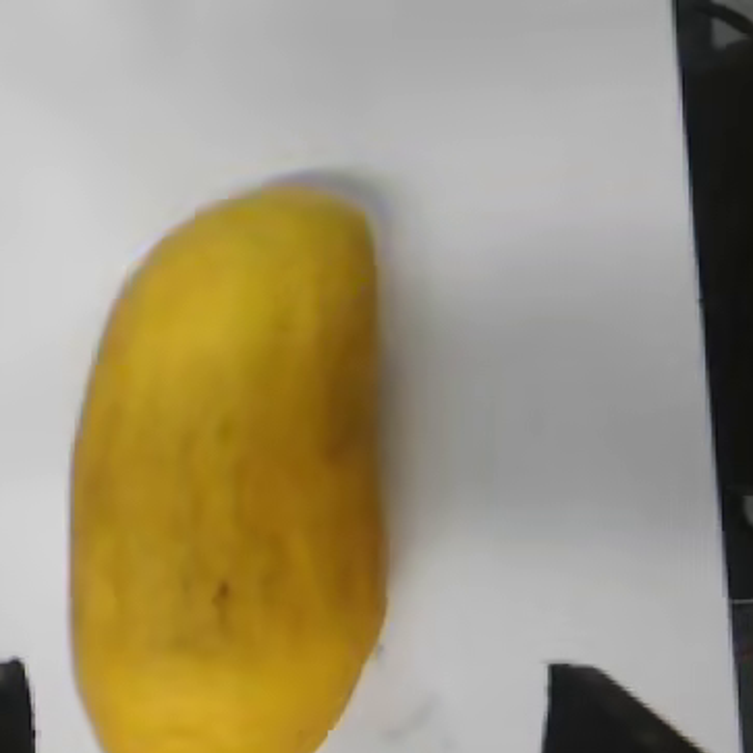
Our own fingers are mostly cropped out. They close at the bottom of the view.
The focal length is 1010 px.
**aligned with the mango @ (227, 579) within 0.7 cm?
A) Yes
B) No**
B)

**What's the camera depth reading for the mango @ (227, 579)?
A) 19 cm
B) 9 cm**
A)

